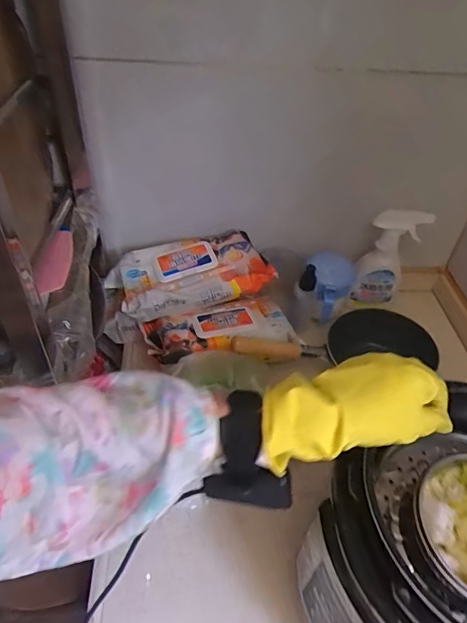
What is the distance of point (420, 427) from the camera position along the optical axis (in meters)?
0.359

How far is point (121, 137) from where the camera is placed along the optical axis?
882 mm

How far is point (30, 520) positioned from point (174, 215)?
92.4 centimetres

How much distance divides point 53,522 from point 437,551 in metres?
0.315

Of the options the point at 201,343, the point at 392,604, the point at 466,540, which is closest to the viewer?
the point at 392,604

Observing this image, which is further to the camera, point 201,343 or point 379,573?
point 201,343

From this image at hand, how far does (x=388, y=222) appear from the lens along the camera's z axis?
757mm

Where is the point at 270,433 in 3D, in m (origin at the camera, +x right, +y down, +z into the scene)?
(0.027, 0.089, 0.330)

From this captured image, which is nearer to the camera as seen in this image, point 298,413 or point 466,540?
point 298,413

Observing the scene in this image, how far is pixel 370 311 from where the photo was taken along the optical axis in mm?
760

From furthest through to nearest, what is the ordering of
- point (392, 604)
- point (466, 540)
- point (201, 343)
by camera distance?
1. point (201, 343)
2. point (466, 540)
3. point (392, 604)

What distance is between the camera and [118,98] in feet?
2.479

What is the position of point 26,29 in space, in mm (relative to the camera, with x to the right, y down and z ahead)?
(-265, -362, 583)

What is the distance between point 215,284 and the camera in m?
0.722

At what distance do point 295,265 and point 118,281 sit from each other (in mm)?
324

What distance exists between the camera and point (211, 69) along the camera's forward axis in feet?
2.214

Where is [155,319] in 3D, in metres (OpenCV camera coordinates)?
(-0.124, 0.012, 0.721)

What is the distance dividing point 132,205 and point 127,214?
0.031 metres

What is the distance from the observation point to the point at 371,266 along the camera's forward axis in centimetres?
78.8

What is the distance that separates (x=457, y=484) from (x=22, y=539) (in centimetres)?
38.2

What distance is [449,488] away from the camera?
433mm

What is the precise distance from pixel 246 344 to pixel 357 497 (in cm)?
32.8

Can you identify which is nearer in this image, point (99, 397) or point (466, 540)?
point (99, 397)
